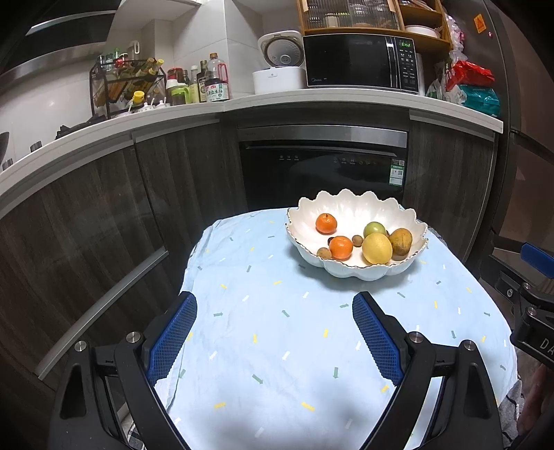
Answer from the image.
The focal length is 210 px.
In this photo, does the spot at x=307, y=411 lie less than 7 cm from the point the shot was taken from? no
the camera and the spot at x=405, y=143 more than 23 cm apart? yes
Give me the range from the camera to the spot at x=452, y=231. 55.2 cm
